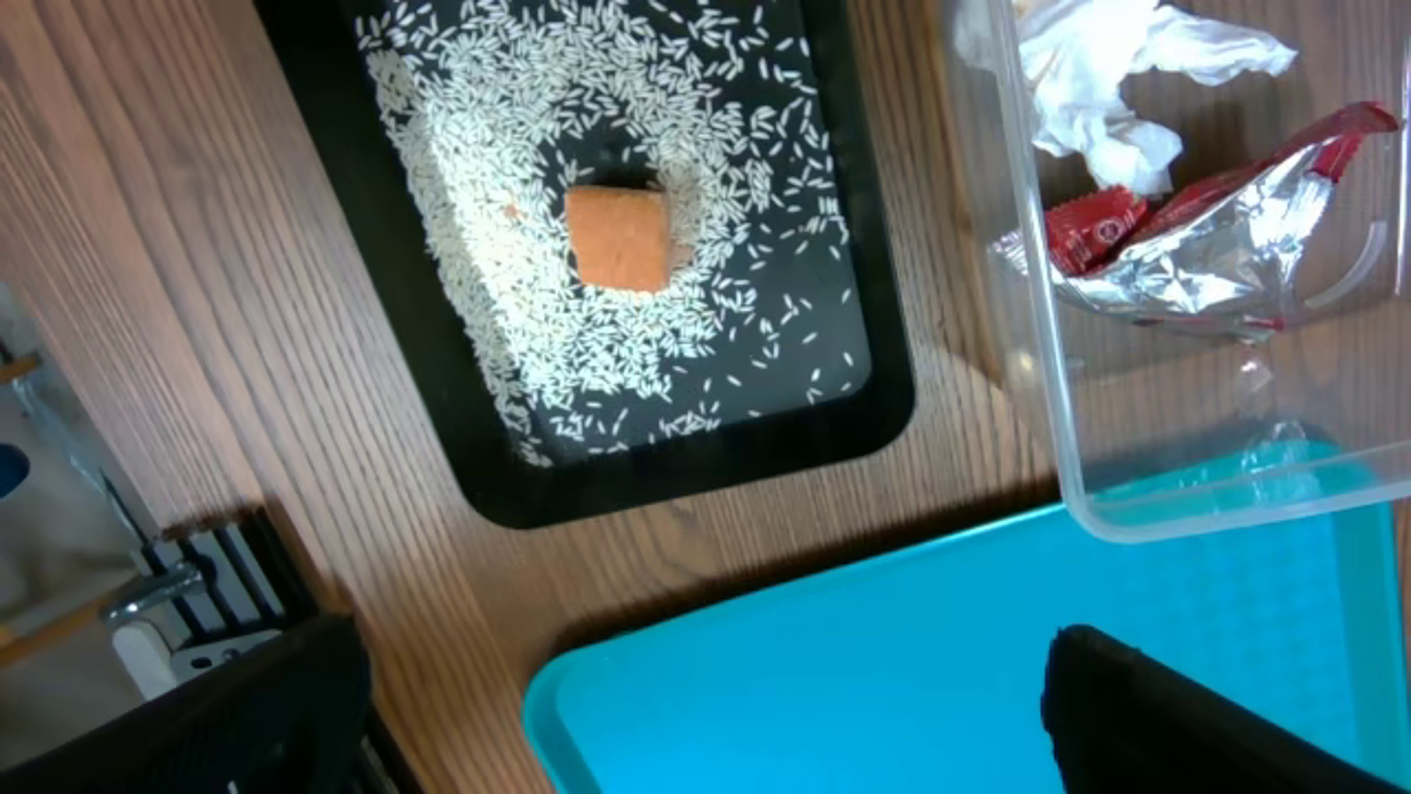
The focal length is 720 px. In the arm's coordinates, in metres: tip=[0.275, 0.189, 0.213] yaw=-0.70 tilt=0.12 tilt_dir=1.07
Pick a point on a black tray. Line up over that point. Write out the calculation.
Black tray: pixel (525, 497)
Spot straight below the gripper: (718, 307)
Error right in the picture ≈ -0.082 m
Error up in the picture ≈ -0.082 m
Picture right, in the arm's axes = (cos(yaw), sin(yaw)) = (cos(-0.70), sin(-0.70)) = (0.765, -0.644)
Picture up, in the arm's axes = (-sin(yaw), cos(yaw)) = (0.644, 0.765)
Move = error right × picture right + error up × picture up = -0.082 × (0.765, -0.644) + (-0.082) × (0.644, 0.765) = (-0.116, -0.010) m
New position = tip + move = (0.275, 0.189) + (-0.116, -0.010) = (0.159, 0.179) m
Distance to move = √((-0.116)² + (-0.010)²) = 0.116 m
Lined up before the move (within 0.02 m)? 0.116 ≥ 0.02, so no
